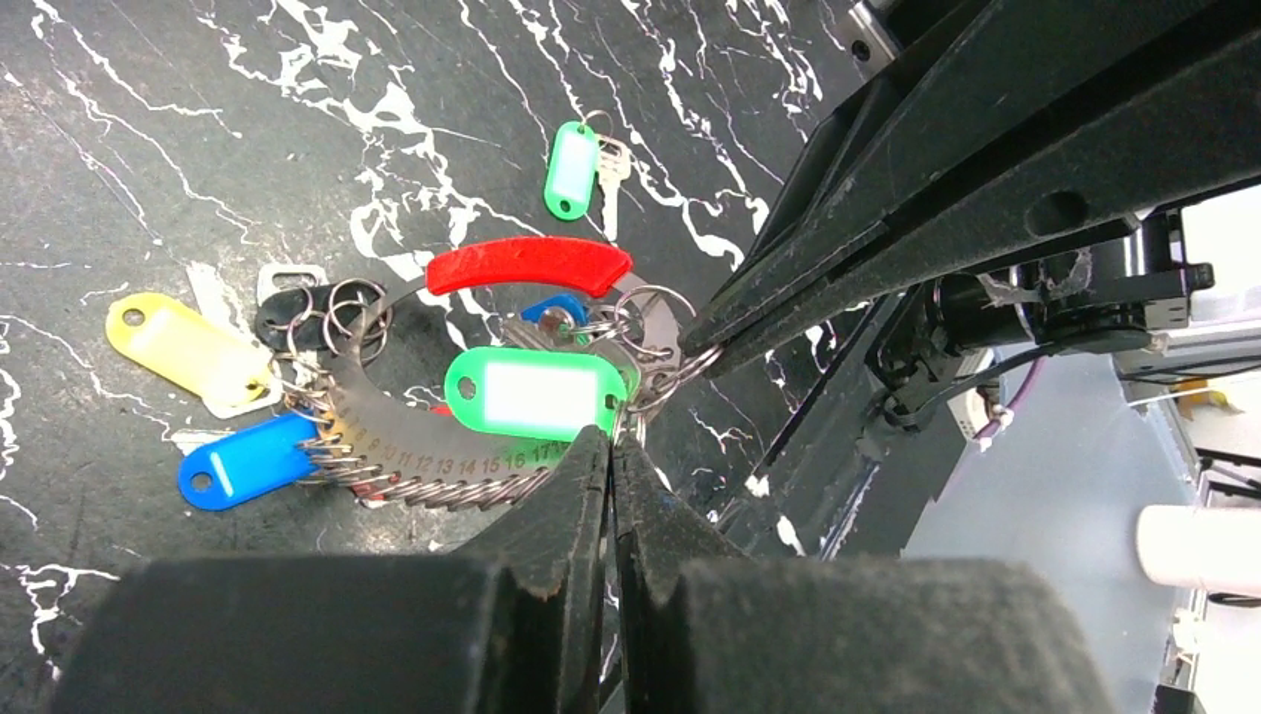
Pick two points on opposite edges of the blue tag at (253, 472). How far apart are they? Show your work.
True size ≈ 2.1 cm
Opposite edges: (238, 433), (262, 494)
Apparent size = sqrt((262 - 238)^2 + (494 - 433)^2) = 66 px
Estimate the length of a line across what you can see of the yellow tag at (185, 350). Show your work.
True size ≈ 2.2 cm
Opposite edges: (170, 380), (203, 319)
Apparent size = sqrt((203 - 170)^2 + (380 - 319)^2) = 69 px
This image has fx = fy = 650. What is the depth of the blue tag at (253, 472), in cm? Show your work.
Depth = focal length * true size / apparent size = 650 * 2.1 / 66 = 20.7 cm
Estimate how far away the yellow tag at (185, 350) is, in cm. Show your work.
Depth = focal length * true size / apparent size = 650 * 2.2 / 69 = 20.7 cm
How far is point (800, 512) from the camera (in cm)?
36.4
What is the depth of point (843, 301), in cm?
13.8
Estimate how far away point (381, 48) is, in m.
0.26
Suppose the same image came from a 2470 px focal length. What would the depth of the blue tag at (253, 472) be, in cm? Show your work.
Depth = focal length * true size / apparent size = 2470 * 2.1 / 66 = 78.6 cm
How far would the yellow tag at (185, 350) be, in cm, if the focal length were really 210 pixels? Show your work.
Depth = focal length * true size / apparent size = 210 * 2.2 / 69 = 6.7 cm
